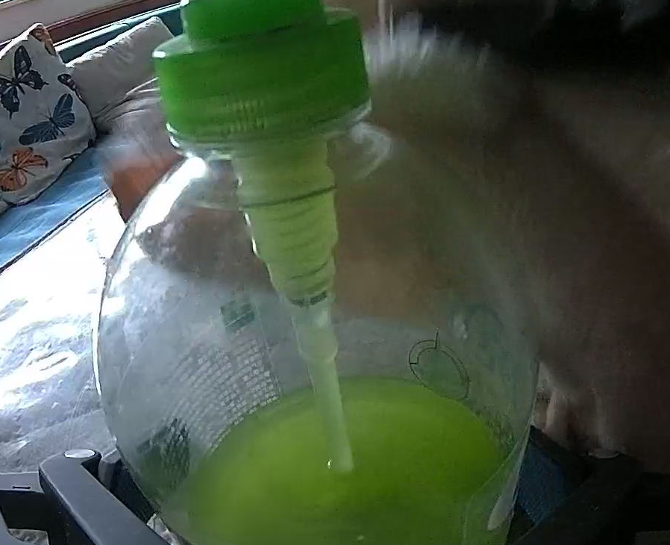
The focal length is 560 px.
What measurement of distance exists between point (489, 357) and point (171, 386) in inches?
2.08

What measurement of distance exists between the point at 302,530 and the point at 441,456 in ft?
0.085

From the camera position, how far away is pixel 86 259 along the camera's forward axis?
29.7cm

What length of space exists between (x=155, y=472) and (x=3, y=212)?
1479 millimetres

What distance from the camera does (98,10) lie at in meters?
2.302

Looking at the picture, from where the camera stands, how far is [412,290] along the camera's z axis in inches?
3.36

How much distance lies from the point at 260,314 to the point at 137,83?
6.524 ft

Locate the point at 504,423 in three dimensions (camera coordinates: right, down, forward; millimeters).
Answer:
(30, 26, 92)

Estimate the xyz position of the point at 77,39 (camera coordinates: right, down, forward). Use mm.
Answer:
(-1015, -930, 1894)

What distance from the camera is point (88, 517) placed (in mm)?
75

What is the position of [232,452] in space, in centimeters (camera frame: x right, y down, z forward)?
(-1.7, 2.9, 8.5)

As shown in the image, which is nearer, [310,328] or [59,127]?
[310,328]

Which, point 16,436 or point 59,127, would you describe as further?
point 59,127

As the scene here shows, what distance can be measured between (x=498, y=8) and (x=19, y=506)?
0.418ft

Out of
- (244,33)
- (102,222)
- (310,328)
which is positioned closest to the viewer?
(244,33)

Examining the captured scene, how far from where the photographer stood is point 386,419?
0.277 feet

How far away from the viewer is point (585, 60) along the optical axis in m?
0.087

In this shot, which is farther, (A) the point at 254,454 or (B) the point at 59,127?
(B) the point at 59,127

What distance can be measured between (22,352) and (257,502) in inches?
7.71

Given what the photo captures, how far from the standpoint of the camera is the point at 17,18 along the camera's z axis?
2.097 m

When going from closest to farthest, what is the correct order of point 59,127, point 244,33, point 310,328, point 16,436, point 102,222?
point 244,33 < point 310,328 < point 16,436 < point 102,222 < point 59,127

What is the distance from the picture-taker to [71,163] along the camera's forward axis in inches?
59.88

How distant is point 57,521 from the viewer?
86 mm
